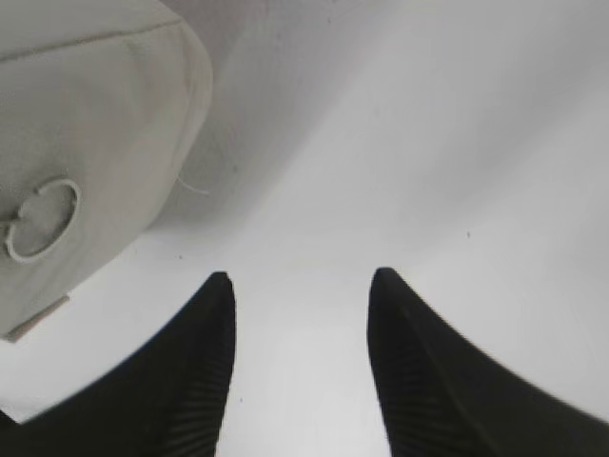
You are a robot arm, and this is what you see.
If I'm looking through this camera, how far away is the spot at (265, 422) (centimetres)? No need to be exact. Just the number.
29

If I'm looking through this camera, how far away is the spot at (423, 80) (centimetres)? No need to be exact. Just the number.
22

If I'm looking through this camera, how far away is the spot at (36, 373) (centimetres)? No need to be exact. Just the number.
32

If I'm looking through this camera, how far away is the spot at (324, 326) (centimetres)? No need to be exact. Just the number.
26

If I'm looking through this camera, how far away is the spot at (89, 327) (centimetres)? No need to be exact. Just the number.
30

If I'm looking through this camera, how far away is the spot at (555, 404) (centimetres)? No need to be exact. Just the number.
7

